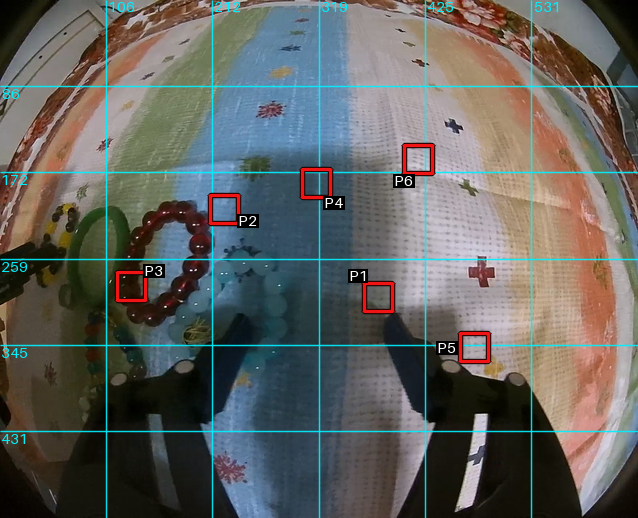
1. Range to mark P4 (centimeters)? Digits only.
13.7
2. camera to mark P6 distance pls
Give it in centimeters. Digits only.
14.3
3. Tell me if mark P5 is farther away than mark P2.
No
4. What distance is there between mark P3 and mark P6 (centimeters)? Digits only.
20.1
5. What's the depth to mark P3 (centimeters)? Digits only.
11.9
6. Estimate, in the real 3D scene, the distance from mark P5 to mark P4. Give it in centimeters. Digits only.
12.9
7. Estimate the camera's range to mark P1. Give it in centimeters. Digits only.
11.9
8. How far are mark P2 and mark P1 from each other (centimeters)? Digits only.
9.8
